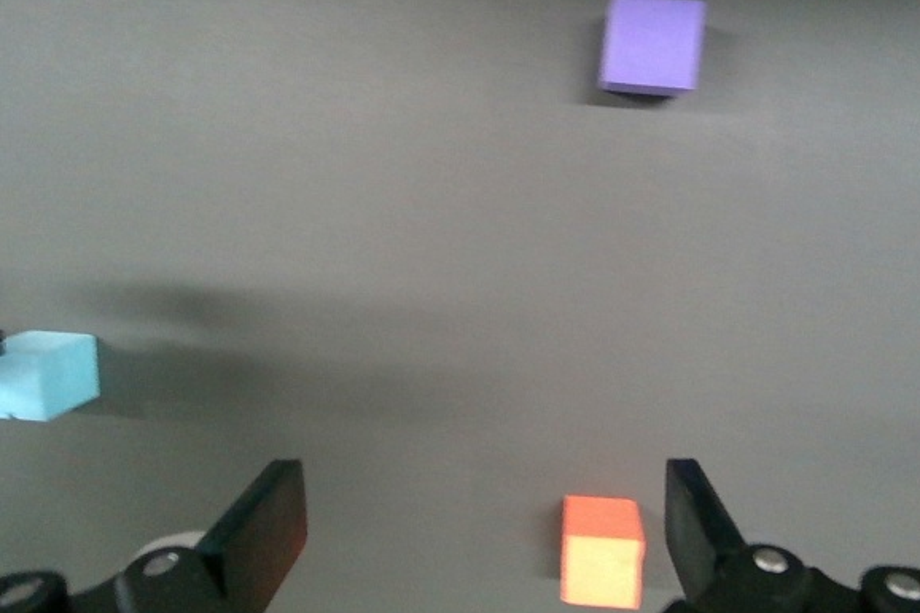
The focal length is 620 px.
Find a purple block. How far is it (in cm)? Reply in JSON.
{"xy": [650, 43], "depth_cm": 43.5}
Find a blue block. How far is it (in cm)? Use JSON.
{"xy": [43, 374], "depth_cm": 51.3}
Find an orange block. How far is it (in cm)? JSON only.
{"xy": [602, 550], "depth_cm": 50.0}
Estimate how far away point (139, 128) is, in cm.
53.0
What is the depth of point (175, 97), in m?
0.52
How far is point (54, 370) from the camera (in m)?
0.52
